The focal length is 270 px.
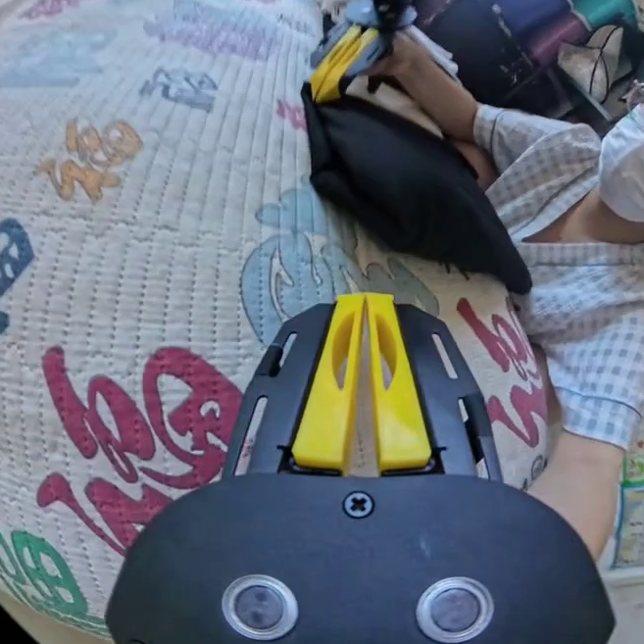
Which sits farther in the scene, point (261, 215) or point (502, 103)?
point (502, 103)

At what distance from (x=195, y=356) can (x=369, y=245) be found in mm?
160

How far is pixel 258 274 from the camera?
0.169 m

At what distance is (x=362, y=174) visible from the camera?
19.3 cm

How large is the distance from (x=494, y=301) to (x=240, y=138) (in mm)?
312

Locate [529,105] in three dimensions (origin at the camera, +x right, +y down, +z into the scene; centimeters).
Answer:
(95.8, -101.7, 77.9)

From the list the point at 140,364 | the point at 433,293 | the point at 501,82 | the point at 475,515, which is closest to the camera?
the point at 475,515

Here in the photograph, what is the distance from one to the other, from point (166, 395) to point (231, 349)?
43 mm

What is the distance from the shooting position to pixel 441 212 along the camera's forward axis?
209 mm

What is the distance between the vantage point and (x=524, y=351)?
271 millimetres

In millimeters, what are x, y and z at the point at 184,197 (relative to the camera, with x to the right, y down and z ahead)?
(-90, -75, 153)

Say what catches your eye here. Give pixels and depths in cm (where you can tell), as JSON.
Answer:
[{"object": "checked shirt", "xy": [579, 297]}, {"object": "black t-shirt", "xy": [402, 186], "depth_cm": 19.2}]

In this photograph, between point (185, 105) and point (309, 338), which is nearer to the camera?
point (309, 338)

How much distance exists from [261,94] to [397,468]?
0.298 meters

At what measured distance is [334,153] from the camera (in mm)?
203

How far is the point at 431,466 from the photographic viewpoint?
62mm

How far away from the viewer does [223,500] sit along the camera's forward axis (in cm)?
5.2

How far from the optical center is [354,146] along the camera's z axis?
200mm
